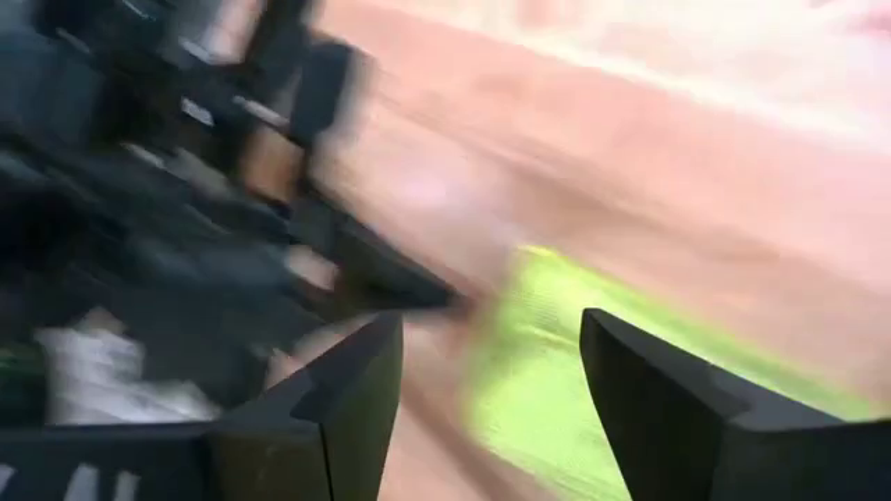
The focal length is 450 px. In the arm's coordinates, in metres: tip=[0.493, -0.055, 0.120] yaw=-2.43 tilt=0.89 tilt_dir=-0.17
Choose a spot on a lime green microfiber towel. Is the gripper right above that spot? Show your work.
Lime green microfiber towel: at (533, 422)
Where the gripper would land: (647, 354)
Gap right in the picture ≈ -0.058 m
Gap up in the picture ≈ -0.032 m
Picture right, in the arm's axes = (cos(yaw), sin(yaw)) = (cos(-2.43), sin(-2.43)) = (-0.757, -0.653)
Picture up, in the arm's axes = (-sin(yaw), cos(yaw)) = (0.653, -0.757)
Move = gap right × picture right + gap up × picture up = -0.058 × (-0.757, -0.653) + (-0.032) × (0.653, -0.757) = (0.023, 0.062) m
Target = tip + move = (0.493, -0.055) + (0.023, 0.062) = (0.516, 0.007) m
Distance to move = √(0.023² + 0.062²) = 0.066 m
Lined up (within 0.02 m)? 0.066 ≥ 0.02, so no
